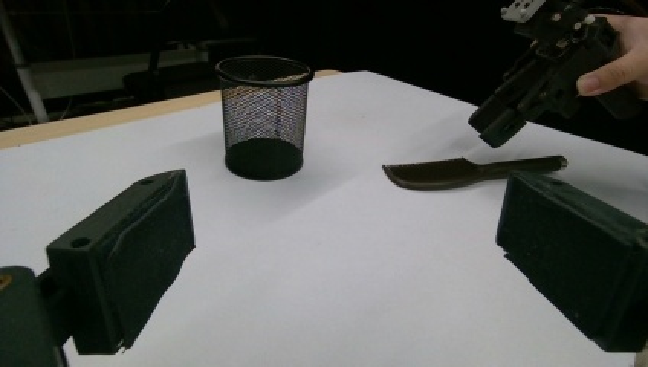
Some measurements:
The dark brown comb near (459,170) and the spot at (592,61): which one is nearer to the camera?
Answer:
the spot at (592,61)
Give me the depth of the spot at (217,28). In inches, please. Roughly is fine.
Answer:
40in
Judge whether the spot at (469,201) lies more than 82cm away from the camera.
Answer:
no
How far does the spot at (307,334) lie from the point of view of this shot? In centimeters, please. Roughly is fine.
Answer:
20cm
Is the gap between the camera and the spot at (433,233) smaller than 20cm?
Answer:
no
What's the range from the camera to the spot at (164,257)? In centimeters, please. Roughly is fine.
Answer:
8cm
